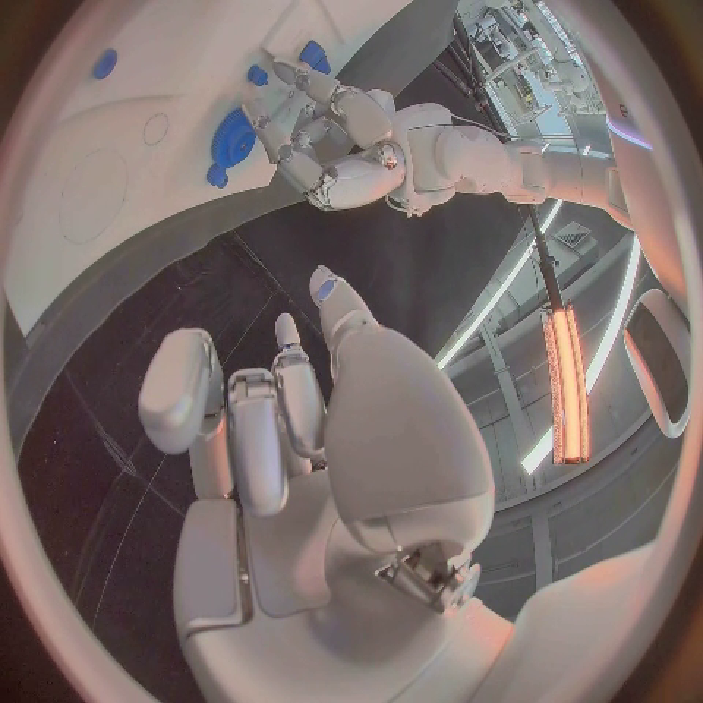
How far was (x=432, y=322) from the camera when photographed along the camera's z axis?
1.11 m

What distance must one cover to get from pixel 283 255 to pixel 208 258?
1.145ft

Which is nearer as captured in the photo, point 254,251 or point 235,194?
point 235,194

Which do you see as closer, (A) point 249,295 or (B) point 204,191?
(B) point 204,191

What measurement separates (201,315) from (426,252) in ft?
3.37

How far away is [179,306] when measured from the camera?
0.56 metres

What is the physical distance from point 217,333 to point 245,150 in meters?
0.67

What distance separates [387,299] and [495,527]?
1749 mm

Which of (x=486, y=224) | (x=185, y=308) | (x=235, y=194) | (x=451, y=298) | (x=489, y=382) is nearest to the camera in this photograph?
(x=235, y=194)

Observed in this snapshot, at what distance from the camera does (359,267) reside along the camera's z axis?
36.67 inches

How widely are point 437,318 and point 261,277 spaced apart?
0.99m

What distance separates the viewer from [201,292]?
0.64 metres

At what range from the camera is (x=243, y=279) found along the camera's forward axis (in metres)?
0.81

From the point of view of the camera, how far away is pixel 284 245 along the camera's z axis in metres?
0.85

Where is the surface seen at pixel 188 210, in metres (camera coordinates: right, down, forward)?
(-0.199, -0.143, 0.179)

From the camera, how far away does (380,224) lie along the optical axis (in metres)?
0.82

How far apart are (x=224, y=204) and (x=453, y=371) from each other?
10.402 ft

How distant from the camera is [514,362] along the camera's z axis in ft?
6.27

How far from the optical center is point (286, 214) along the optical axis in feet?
2.55

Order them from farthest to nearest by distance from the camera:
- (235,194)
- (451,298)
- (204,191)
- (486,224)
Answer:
(451,298), (486,224), (235,194), (204,191)

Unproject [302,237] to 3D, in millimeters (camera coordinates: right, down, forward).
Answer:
(-195, -417, 842)

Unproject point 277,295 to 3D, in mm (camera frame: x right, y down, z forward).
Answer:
(-349, -232, 975)

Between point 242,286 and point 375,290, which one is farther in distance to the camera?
point 375,290
